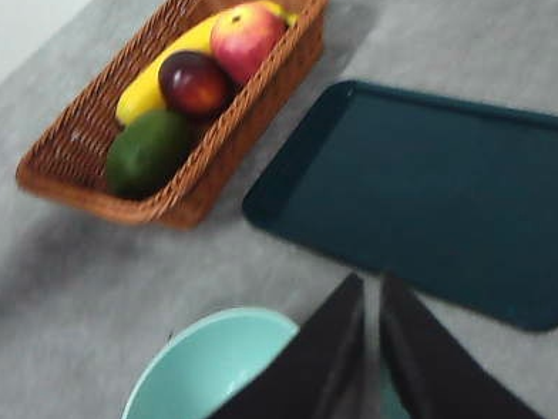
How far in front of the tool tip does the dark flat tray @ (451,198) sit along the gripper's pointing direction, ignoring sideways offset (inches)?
12.1 in.
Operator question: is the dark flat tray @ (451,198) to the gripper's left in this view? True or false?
False.
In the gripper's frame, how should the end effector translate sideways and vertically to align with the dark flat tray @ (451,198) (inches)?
Right 2.3 in; down 5.3 in.
